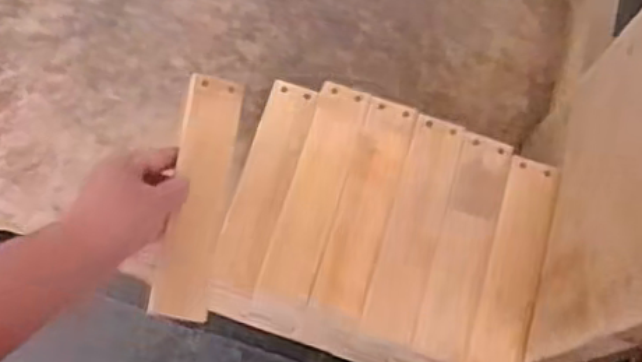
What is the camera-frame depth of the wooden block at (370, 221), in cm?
66.2
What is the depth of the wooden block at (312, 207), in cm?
66.5
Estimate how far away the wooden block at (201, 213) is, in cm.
61.5
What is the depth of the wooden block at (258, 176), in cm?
69.9
